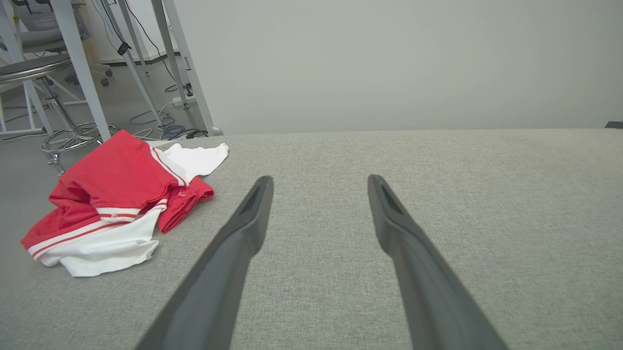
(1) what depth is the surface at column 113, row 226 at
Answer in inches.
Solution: Along the camera's viewing axis, the surface at column 113, row 226 is 10.5 inches out.
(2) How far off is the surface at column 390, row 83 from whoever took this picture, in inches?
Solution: Along the camera's viewing axis, the surface at column 390, row 83 is 24.3 inches out.
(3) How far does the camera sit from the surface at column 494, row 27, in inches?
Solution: The photo places the surface at column 494, row 27 at a depth of 20.1 inches.
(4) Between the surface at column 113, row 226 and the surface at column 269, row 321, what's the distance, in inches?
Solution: distance from the surface at column 113, row 226 to the surface at column 269, row 321 is roughly 8.5 inches
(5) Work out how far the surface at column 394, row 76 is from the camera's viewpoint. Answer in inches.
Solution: The surface at column 394, row 76 has a depth from the camera of 23.8 inches.
